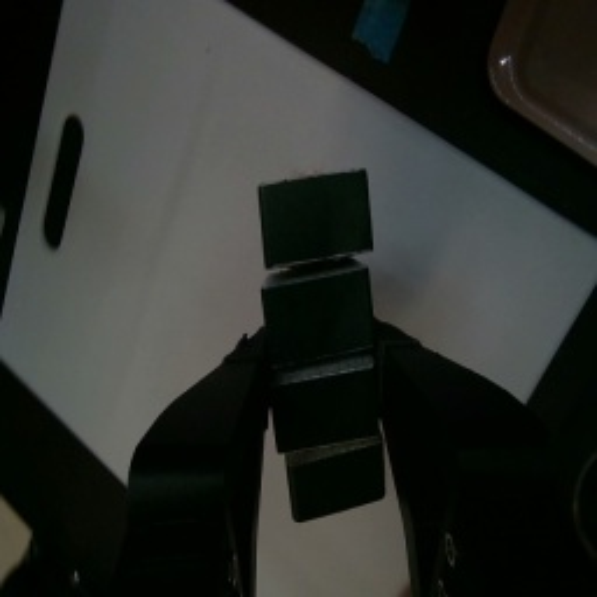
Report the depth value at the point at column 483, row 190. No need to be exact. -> Close to 20cm.
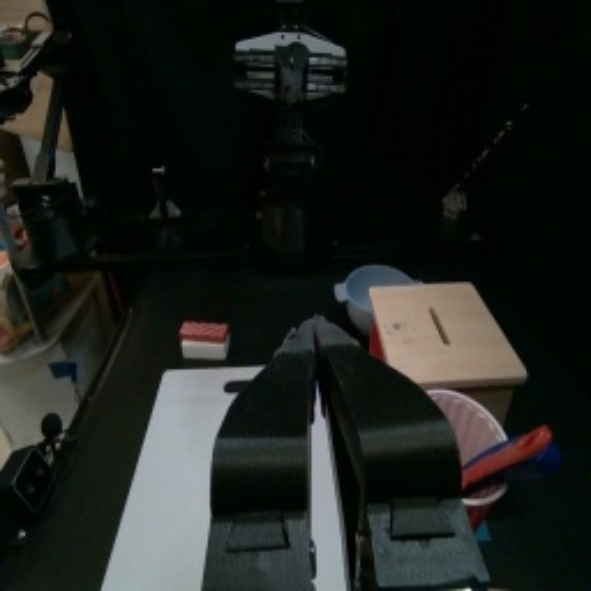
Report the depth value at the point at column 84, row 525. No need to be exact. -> Close to 40cm.
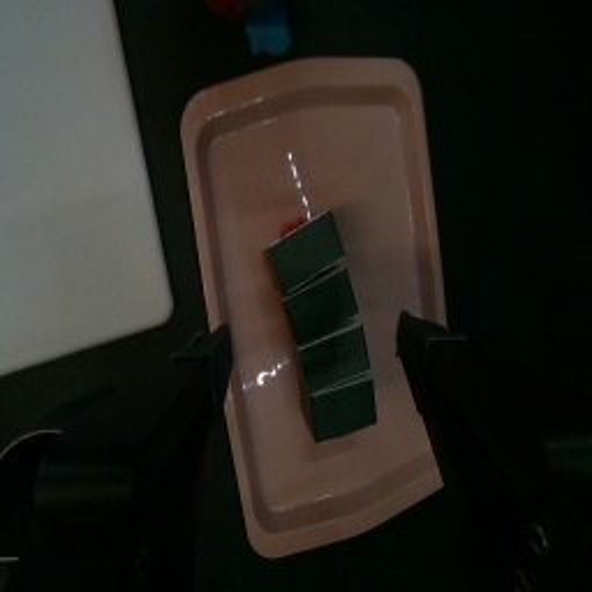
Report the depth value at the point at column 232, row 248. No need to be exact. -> Close to 23cm.
